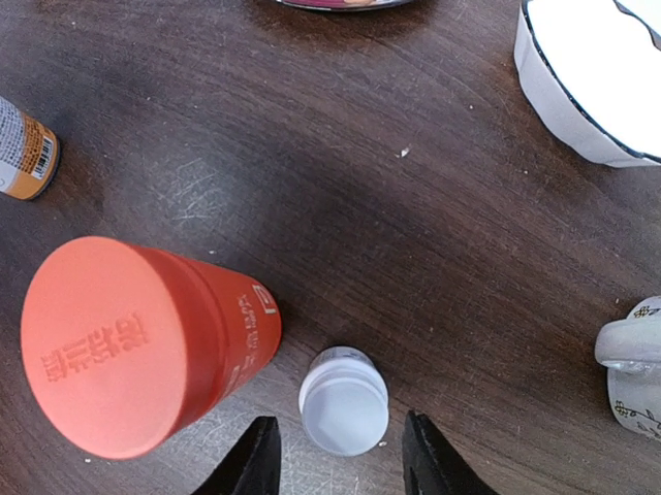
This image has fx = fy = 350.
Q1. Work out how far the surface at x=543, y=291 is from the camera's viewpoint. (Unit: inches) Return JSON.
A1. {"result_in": 6.6}

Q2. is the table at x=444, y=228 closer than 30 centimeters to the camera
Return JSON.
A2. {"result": true}

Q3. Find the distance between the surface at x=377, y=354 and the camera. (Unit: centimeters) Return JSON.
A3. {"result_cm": 16.3}

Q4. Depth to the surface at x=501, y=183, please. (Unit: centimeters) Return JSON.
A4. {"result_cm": 17.7}

